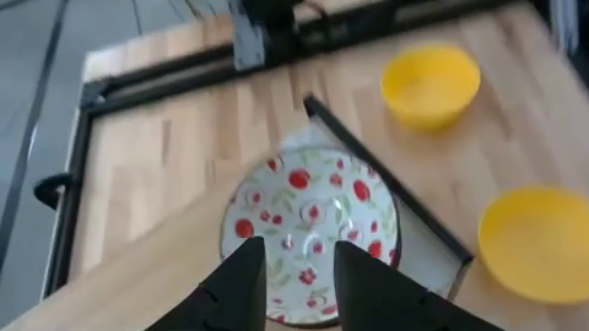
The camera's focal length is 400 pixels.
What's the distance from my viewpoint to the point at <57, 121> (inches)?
Roughly 79 inches from the viewpoint.
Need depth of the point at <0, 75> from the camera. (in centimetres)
The depth is 235 centimetres.
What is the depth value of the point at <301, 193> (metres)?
I'd estimate 0.30 metres.
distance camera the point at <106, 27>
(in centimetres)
About 238 centimetres.
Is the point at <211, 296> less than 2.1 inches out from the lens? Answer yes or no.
no
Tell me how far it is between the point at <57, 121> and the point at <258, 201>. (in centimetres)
I get 212 centimetres.
